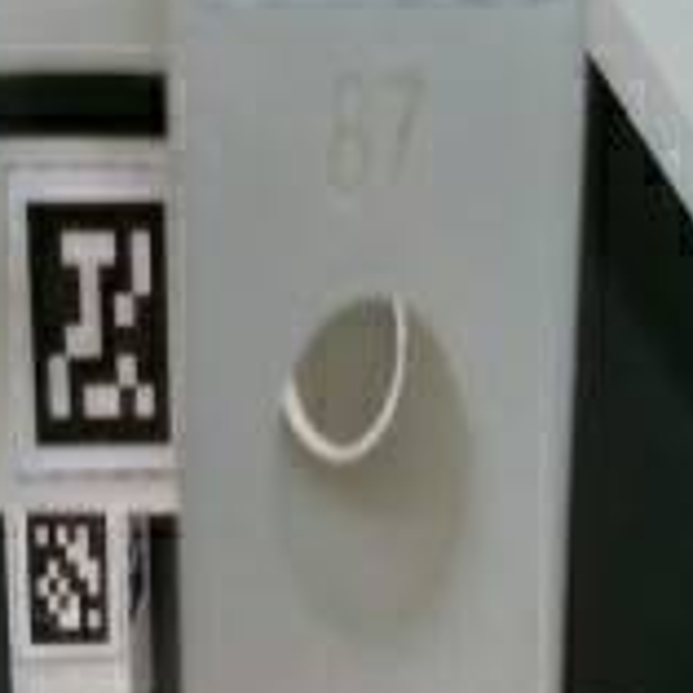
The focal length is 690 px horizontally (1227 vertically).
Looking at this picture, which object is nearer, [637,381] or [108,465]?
[108,465]

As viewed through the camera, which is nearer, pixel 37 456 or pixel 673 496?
pixel 37 456

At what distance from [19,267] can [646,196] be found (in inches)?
6.46

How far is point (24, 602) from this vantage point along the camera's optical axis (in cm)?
16.0

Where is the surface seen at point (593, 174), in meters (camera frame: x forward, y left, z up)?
(0.196, -0.067, 0.026)

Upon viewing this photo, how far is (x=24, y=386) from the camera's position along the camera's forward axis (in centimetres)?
9.5

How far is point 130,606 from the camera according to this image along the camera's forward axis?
0.164 meters

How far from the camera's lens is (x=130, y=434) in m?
0.096

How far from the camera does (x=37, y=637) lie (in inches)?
6.32

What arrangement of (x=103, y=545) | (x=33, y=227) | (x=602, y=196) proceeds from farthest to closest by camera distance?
(x=602, y=196), (x=103, y=545), (x=33, y=227)

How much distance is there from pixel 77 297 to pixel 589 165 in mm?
146

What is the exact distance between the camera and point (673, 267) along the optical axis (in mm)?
199

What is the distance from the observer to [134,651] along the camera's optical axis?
16.8 cm

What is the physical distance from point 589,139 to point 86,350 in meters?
0.146

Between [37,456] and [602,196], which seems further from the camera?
[602,196]

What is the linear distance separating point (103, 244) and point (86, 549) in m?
0.079

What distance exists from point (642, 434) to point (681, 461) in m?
0.012

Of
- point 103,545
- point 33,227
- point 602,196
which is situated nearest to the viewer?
point 33,227

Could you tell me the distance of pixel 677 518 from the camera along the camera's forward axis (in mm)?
205

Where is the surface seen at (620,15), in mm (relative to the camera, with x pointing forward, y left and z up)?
(171, -64, 44)

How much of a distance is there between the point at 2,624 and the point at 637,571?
0.188 m

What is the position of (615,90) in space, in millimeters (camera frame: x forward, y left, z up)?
(182, -67, 36)

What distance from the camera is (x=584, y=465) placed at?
0.204 metres
